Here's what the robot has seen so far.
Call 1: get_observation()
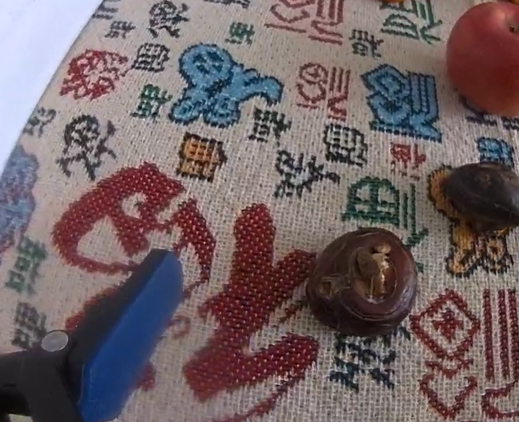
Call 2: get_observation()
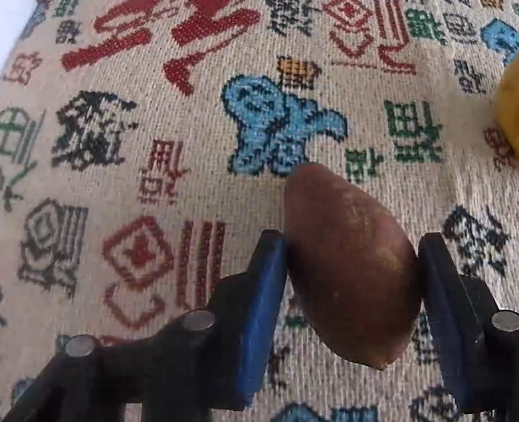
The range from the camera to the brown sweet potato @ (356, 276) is 10.5 centimeters.
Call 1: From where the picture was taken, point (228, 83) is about 21.0 centimeters away.
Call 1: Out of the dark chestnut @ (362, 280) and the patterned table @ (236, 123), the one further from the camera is the patterned table.
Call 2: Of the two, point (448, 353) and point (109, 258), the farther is point (109, 258).
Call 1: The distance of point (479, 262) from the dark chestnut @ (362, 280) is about 6.6 centimeters.
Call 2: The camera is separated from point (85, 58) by 20.6 centimeters.
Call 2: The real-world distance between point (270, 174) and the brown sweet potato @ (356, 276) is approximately 8.3 centimeters.
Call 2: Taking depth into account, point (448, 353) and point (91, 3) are 26.1 centimeters apart.
